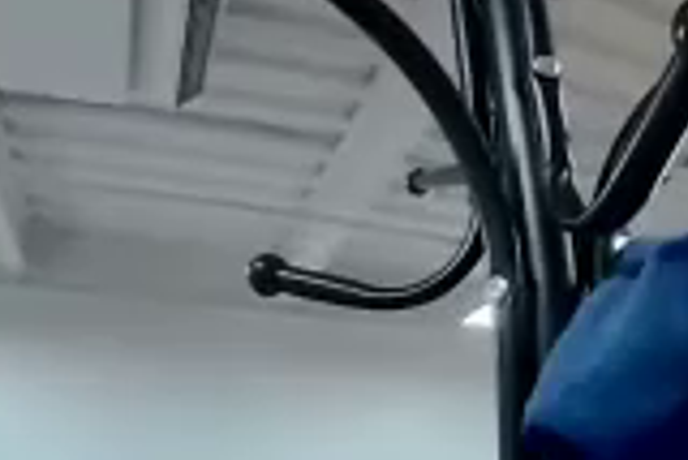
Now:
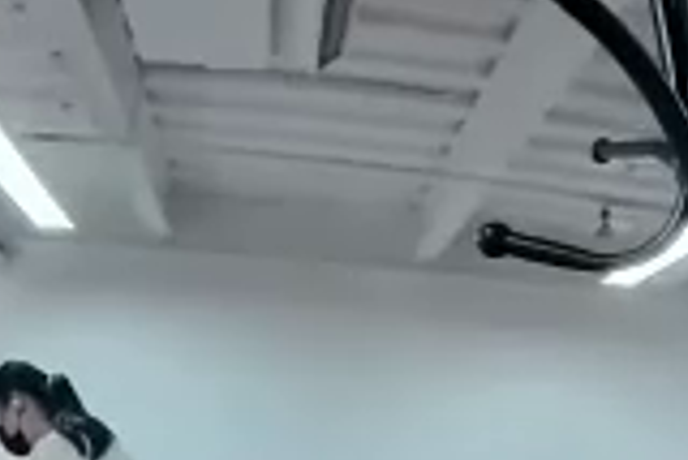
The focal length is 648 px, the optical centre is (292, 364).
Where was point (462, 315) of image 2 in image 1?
[324, 356]
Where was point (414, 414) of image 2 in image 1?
[278, 457]
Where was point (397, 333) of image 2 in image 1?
[260, 375]
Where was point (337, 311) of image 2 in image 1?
[199, 353]
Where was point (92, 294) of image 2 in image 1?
out of view
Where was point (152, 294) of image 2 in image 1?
[9, 334]
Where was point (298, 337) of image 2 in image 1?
[160, 379]
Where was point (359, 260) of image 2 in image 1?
[222, 301]
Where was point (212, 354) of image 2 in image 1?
[71, 397]
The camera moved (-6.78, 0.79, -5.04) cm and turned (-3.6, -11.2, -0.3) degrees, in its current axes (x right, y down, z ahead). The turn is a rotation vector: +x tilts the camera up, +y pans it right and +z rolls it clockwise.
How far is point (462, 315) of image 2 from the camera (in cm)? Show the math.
Same point in image 1: (324, 356)
Lens distortion: small
Corrected for the turn = (324, 356) rotated by (3.6, 11.2, 0.3) degrees = (454, 315)
Parallax in x = 454 - 462 = -8 px, too small to triangulate
Depth by eye ~ 391.0 cm
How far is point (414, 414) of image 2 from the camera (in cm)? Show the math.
Same point in image 1: (278, 457)
Lens distortion: small
Corrected for the turn = (278, 457) rotated by (3.6, 11.2, 0.3) degrees = (405, 417)
Parallax in x = 405 - 414 = -9 px, too small to triangulate
Depth by eye ~ 379.1 cm
